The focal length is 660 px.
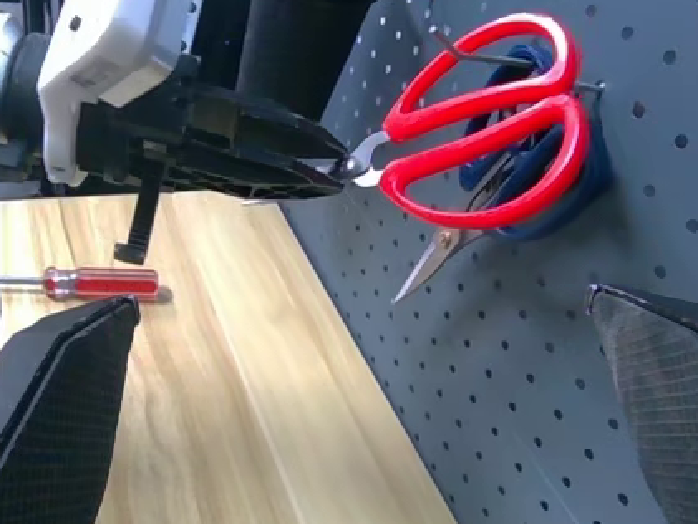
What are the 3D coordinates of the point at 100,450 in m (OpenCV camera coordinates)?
(-0.034, 0.026, 0.086)

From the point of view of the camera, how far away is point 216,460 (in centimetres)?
40.5

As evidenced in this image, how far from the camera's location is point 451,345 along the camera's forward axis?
1.314 feet

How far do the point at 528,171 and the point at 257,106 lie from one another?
0.371 feet

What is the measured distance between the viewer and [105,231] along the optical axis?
1.771ft

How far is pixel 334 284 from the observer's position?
1.768 feet

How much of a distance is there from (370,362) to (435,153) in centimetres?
27.1

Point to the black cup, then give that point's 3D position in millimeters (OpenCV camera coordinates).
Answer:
[309,9], at (-22, -138, 354)

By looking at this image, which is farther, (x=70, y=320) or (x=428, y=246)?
(x=428, y=246)

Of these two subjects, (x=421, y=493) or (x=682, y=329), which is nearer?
(x=682, y=329)

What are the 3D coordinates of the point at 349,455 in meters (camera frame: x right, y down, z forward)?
(-0.001, 0.127, 0.432)

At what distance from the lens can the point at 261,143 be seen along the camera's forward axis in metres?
0.27

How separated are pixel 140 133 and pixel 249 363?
256 mm

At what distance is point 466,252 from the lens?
37.6 centimetres

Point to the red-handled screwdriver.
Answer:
[96, 282]

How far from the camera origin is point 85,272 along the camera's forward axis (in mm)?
482

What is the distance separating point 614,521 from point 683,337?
0.26 metres

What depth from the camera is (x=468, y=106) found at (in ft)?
0.83

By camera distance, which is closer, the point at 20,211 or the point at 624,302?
the point at 624,302
